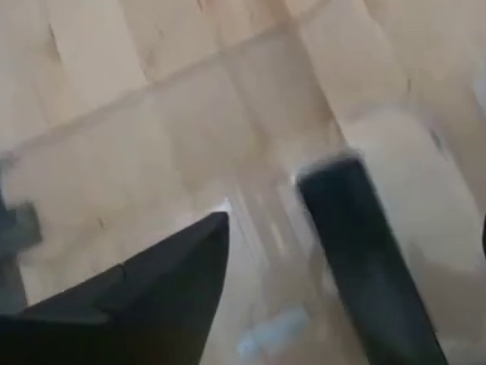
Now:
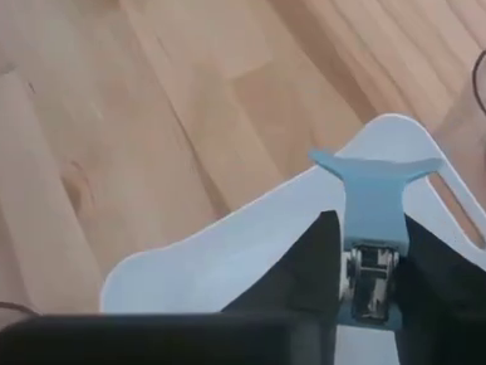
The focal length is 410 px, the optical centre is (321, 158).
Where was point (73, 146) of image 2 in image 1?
out of view
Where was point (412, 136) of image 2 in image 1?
out of view
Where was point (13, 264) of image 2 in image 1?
[294, 38]
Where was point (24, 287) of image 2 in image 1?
[309, 62]
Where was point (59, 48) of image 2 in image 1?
out of view
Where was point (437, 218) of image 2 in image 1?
out of view
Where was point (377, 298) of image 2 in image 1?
moved
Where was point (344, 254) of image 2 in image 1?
moved
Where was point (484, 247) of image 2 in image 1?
out of view
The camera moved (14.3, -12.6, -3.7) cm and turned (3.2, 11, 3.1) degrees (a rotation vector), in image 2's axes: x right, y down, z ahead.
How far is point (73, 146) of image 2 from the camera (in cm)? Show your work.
Same point in image 1: out of view, so can't triangulate
Depth: about 30.0 cm
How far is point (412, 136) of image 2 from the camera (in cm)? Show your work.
Same point in image 1: out of view, so can't triangulate
Depth: about 24.4 cm
